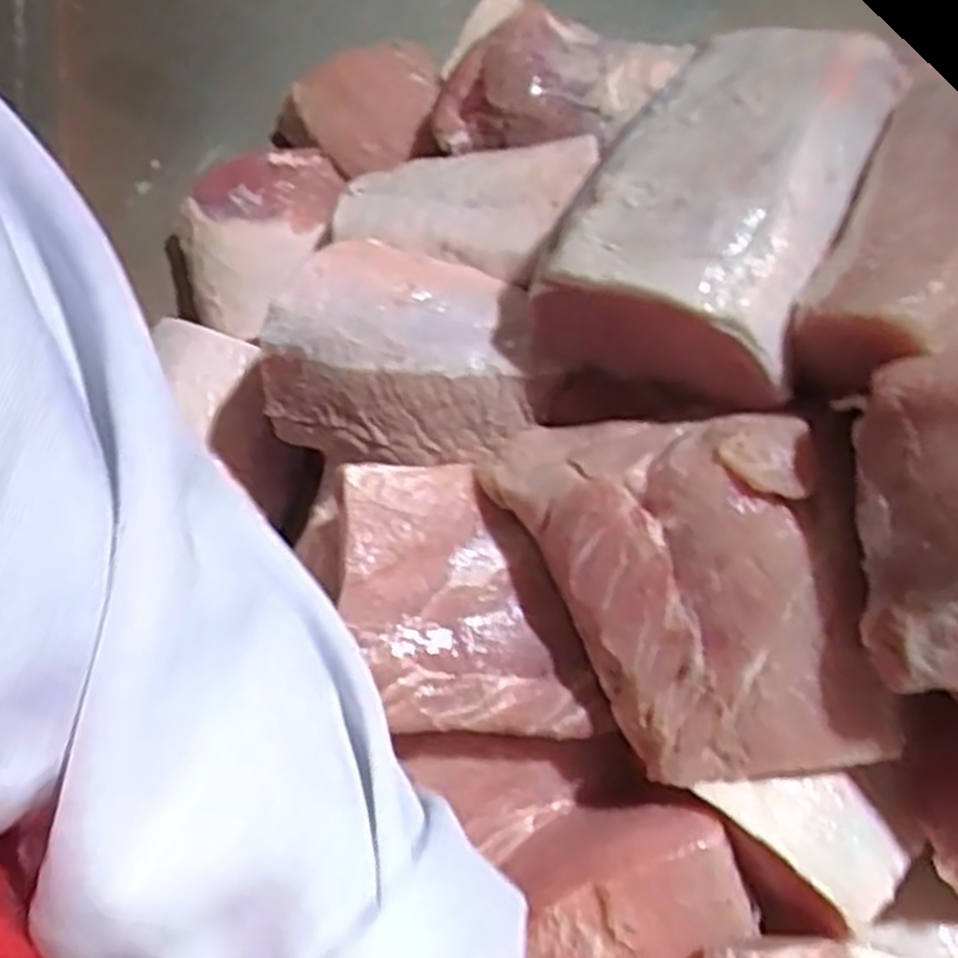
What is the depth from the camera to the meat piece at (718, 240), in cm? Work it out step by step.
Opposite edges: (775, 26), (647, 379)
Physical span across the view: about 17.8 cm
Span in the image = sqrt((775 - 647)^2 + (379 - 26)^2) = 375 px
Focal length: about 920 px
Depth = focal length * physical span / span in the image = 920 * 17.8 / 375 = 43.7 cm
